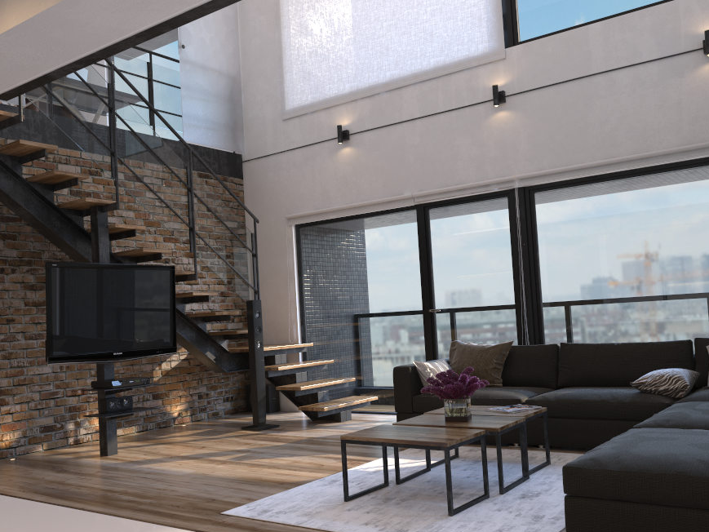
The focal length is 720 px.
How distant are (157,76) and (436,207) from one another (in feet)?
10.7

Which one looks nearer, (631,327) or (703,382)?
(703,382)

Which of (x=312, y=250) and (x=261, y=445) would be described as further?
(x=312, y=250)

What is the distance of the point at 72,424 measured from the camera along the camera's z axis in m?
6.29

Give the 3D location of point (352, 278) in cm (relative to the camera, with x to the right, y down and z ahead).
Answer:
(-3, 13, 753)

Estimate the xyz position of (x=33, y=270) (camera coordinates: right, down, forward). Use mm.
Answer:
(-2757, 38, 6127)

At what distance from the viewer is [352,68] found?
7.50m

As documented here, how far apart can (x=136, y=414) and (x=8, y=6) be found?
470 centimetres

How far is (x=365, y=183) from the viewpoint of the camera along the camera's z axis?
739 cm

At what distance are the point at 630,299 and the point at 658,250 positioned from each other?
1.46ft

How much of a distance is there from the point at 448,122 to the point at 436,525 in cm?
439

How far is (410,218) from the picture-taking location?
7.14 m

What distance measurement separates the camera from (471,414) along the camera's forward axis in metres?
4.21

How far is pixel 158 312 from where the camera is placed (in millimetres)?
5998

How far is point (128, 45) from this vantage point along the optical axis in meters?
4.27

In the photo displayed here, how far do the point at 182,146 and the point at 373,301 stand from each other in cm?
261

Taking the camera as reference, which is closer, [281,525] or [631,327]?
[281,525]

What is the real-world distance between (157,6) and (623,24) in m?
4.42

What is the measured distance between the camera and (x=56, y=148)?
542 centimetres

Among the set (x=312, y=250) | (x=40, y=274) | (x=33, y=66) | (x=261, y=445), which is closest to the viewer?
(x=33, y=66)

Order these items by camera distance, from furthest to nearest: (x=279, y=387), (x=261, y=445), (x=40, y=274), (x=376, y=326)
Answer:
(x=376, y=326) → (x=279, y=387) → (x=40, y=274) → (x=261, y=445)

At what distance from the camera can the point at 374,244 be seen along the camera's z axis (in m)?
7.38

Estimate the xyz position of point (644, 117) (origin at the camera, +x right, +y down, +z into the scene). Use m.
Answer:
(2.30, -1.18, 5.85)
